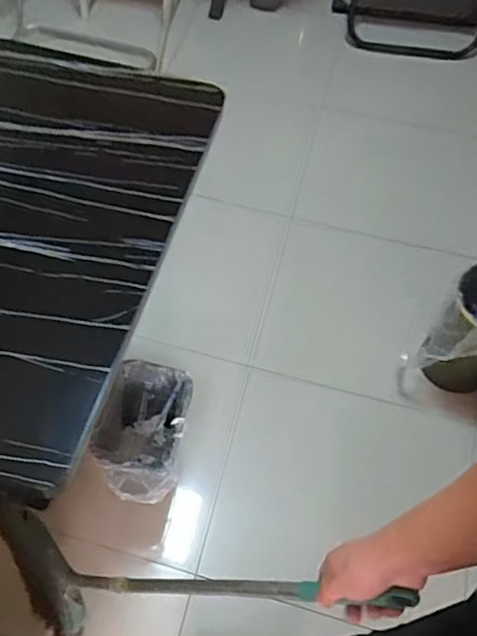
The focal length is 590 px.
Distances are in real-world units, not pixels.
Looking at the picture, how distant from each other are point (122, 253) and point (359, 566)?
53.5cm

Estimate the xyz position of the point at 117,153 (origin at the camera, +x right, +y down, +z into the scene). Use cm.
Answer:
(-20.6, -26.2, 102.4)

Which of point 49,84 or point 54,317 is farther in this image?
point 49,84

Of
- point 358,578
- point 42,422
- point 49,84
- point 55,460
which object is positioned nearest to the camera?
point 358,578

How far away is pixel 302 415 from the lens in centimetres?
168.0

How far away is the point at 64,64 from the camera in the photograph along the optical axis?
1.15 metres

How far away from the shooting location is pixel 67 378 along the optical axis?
2.401ft

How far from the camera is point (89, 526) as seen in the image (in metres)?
1.25

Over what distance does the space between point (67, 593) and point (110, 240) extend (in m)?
0.61

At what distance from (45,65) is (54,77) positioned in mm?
26

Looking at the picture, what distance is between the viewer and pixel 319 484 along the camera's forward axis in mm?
1662

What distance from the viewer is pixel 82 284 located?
83.2 cm

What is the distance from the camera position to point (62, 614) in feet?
3.23

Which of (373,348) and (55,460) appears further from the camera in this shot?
(373,348)

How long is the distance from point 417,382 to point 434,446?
0.18 m

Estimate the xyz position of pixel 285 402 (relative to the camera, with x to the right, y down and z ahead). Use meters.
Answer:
(0.123, 0.245, 1.679)

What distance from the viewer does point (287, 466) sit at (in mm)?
1666

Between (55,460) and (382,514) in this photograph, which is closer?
(55,460)

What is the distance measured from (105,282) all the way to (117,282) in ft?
0.06

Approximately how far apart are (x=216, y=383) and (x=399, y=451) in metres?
0.53

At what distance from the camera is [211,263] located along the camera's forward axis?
2.21 meters

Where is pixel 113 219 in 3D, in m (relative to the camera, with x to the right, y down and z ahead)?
(-0.191, -0.140, 0.910)

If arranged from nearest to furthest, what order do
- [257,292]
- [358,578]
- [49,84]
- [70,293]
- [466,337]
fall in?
[358,578] < [70,293] < [49,84] < [466,337] < [257,292]
